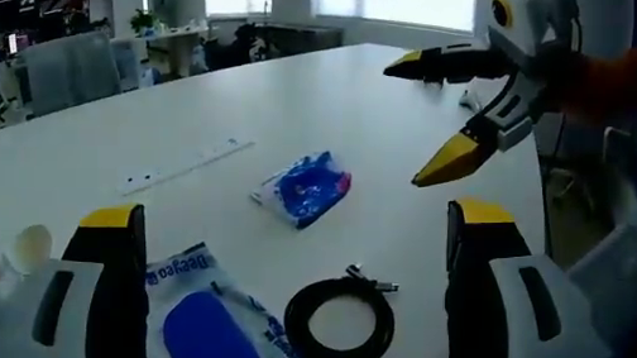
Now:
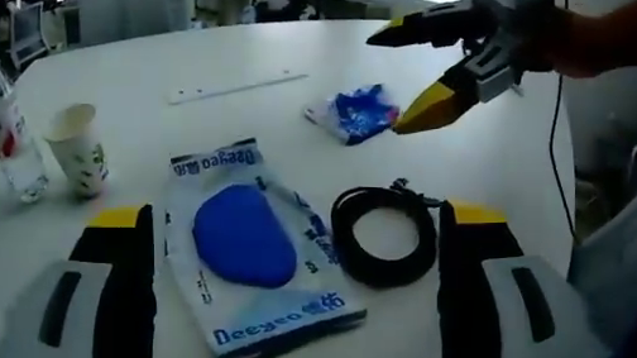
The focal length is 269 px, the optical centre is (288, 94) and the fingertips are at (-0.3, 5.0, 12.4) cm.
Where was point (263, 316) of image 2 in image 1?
out of view
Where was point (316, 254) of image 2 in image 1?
[276, 354]
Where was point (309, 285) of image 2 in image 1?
out of view
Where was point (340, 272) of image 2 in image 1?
out of view
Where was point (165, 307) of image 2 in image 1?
out of view
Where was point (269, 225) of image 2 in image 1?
[230, 330]
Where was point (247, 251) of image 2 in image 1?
[213, 357]
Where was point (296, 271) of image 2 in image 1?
out of view
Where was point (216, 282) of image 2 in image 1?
out of view
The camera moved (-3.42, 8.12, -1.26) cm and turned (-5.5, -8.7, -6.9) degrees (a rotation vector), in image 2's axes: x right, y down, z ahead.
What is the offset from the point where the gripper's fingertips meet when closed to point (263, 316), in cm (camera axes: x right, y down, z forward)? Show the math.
In image 1: out of view, so can't triangulate
Depth ~ 12.9 cm
Right of the camera ~ -1.6 cm
Down from the camera ~ 14.4 cm
From the fingertips = (right, down, depth) - fingertips = (-1.6, 14.4, 12.9) - (-0.3, 5.0, 12.4) = (-1.3, 9.4, 0.5) cm
Between the fingers? no
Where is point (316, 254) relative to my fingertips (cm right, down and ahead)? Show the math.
In image 1: (276, 354)
Lens distortion: too large to triangulate
Depth ~ 18.3 cm
Right of the camera ~ 2.2 cm
Down from the camera ~ 12.6 cm
From the fingertips = (right, down, depth) - fingertips = (2.2, 12.6, 18.3) - (-0.3, 5.0, 12.4) = (2.5, 7.6, 5.9) cm
Between the fingers? no
